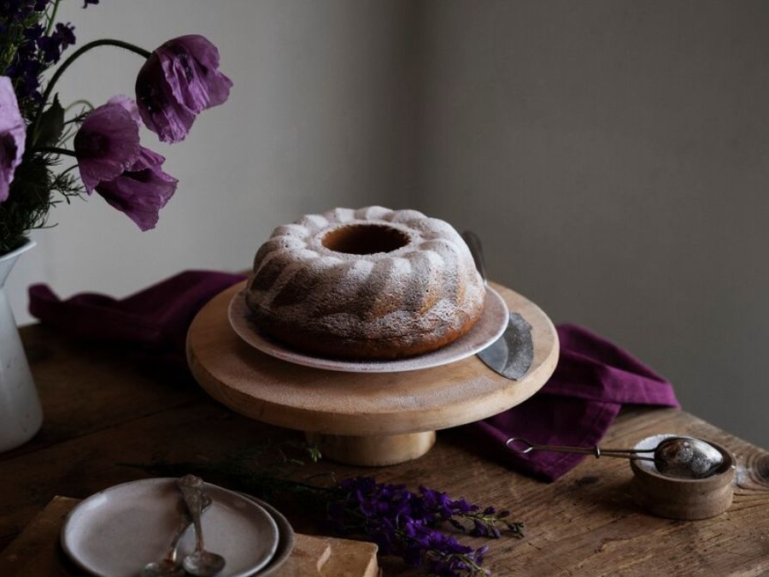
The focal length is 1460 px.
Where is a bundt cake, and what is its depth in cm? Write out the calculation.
Position in the image: (364, 285)
Endpoints: (248, 282), (484, 285)
Span in the image = √((484 - 248)² + (285 - 282)²) = 236 px
Actual span ≈ 20.8 cm
Depth = focal length × actual span / span in the image = 1460 × 20.8 / 236 = 128.7 cm
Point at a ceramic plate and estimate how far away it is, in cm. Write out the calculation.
Position in the image: (417, 362)
Endpoints: (236, 333), (501, 336)
Span in the image = √((501 - 236)² + (336 - 333)²) = 265 px
Actual span ≈ 23.8 cm
Depth = focal length × actual span / span in the image = 1460 × 23.8 / 265 = 131.1 cm
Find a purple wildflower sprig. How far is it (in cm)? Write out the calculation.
Position in the image: (418, 524)
Endpoints: (331, 501), (518, 536)
Span in the image = √((518 - 331)² + (536 - 501)²) = 190 px
Actual span ≈ 16.1 cm
Depth = focal length × actual span / span in the image = 1460 × 16.1 / 190 = 123.7 cm
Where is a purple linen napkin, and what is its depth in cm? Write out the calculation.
Position in the image: (531, 420)
Endpoints: (29, 297), (675, 404)
Span in the image = √((675 - 29)² + (404 - 297)²) = 655 px
Actual span ≈ 65.8 cm
Depth = focal length × actual span / span in the image = 1460 × 65.8 / 655 = 146.7 cm
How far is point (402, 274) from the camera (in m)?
1.272
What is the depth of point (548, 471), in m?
1.325
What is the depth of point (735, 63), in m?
1.717
